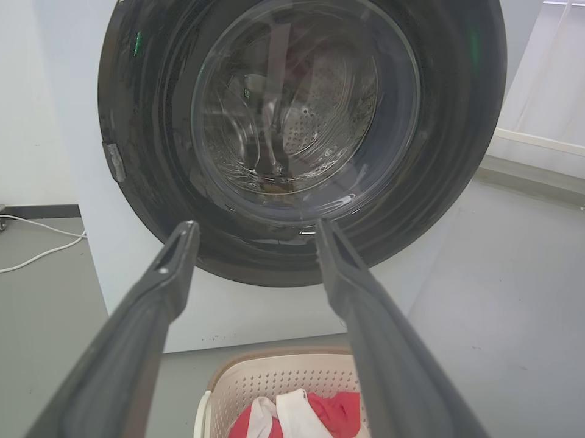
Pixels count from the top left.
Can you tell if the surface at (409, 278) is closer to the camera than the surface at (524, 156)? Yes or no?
yes
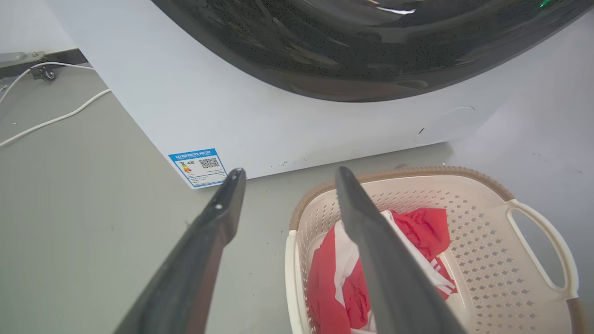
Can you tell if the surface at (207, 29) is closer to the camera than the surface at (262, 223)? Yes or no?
yes
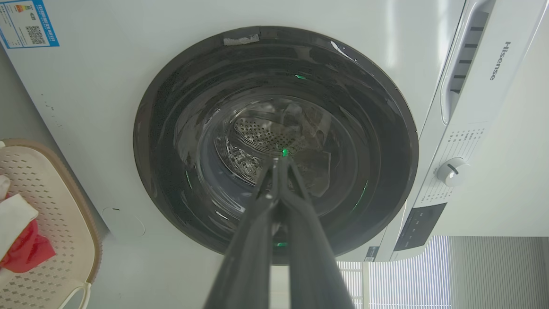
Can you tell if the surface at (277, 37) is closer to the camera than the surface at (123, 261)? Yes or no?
yes
